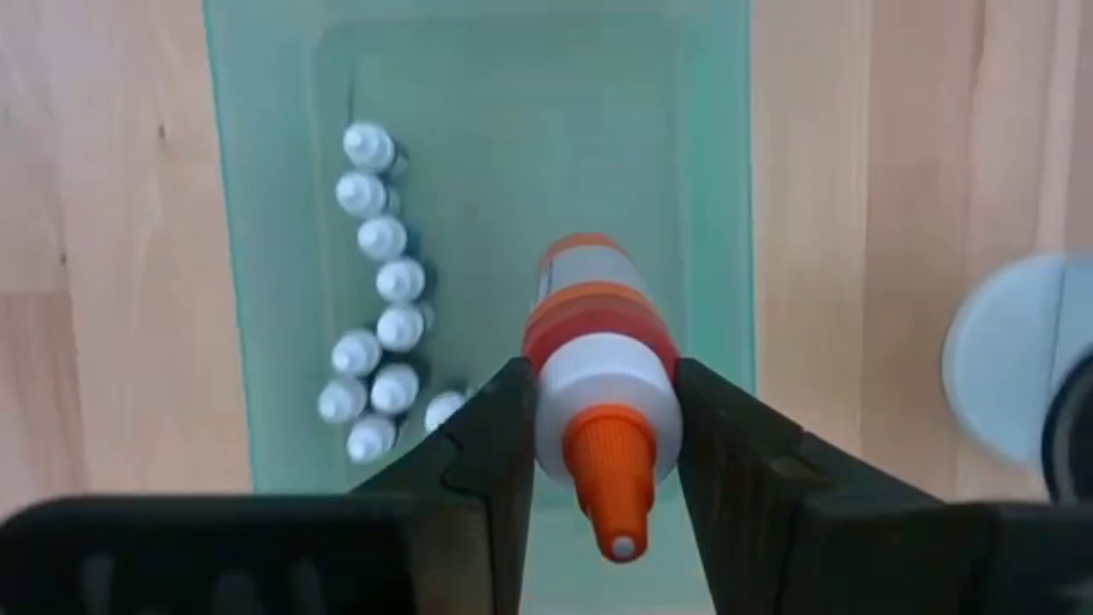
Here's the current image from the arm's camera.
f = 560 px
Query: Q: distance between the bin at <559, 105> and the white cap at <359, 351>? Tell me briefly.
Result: The distance is about 0.139 metres.
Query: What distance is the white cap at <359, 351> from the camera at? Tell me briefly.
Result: Looks like 0.219 metres.
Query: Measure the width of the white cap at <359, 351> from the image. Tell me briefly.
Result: Maybe 0.019 metres.
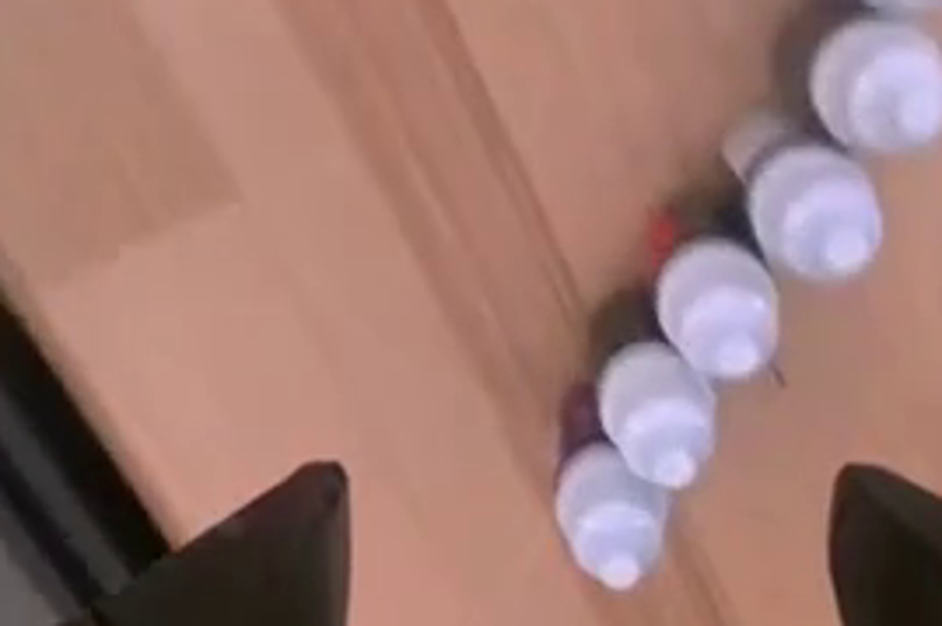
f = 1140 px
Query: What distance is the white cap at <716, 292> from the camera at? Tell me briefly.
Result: Looks like 0.162 metres.
